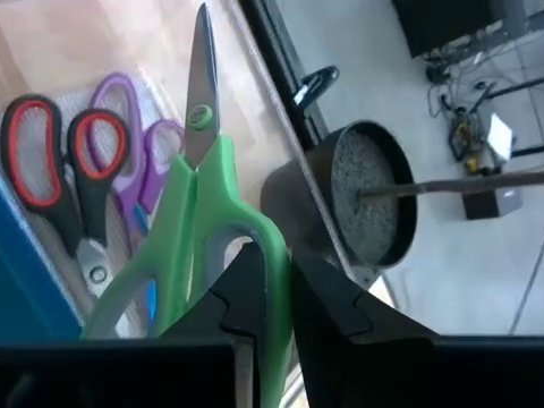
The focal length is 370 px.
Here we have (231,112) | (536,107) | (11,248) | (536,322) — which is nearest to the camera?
(11,248)

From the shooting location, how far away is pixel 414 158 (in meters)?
2.397

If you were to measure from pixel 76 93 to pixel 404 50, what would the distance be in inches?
102.92

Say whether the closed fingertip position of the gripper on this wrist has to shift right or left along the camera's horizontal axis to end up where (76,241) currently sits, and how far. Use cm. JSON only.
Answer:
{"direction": "left", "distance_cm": 12.9}

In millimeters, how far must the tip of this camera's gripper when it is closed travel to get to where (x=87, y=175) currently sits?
176

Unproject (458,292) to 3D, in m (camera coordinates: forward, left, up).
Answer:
(2.572, -1.253, -0.600)

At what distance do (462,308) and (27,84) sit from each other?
2887 mm

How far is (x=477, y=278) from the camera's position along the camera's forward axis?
2.794 metres

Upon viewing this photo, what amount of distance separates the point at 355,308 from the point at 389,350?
22 mm

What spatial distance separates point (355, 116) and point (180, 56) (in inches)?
72.27

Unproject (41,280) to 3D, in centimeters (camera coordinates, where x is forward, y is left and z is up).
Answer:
(21.2, 13.8, -4.6)

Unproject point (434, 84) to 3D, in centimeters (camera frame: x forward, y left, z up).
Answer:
(270.8, -116.0, 85.8)

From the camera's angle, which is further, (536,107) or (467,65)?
(536,107)

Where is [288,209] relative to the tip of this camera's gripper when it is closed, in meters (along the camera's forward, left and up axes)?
(0.200, -0.010, 0.013)

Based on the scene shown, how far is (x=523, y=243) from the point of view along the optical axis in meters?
3.480

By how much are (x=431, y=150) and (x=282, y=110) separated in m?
2.431

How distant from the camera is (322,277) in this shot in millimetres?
83

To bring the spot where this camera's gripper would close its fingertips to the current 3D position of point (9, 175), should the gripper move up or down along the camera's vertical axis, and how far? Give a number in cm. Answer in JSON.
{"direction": "up", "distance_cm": 3.5}

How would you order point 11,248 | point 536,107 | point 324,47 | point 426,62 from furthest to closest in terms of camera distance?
point 536,107, point 426,62, point 324,47, point 11,248

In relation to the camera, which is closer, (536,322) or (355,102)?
(355,102)

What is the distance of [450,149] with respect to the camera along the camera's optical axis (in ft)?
9.026

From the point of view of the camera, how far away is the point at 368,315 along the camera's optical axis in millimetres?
66

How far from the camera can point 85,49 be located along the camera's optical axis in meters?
0.257

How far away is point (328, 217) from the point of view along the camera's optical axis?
266 mm

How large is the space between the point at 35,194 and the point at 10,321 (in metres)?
0.077

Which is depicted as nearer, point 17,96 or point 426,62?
point 17,96

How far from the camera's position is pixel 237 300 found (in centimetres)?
7.1
